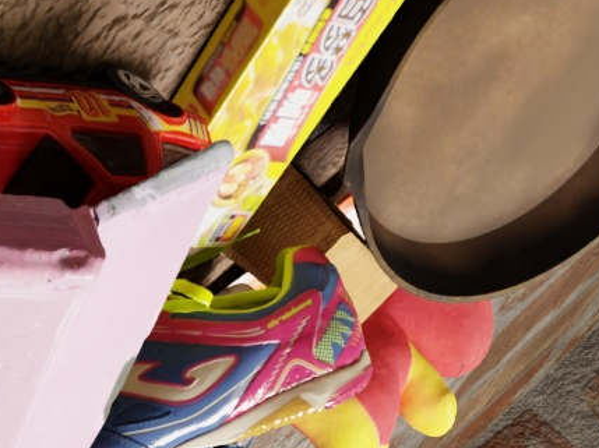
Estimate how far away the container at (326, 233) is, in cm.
71.1
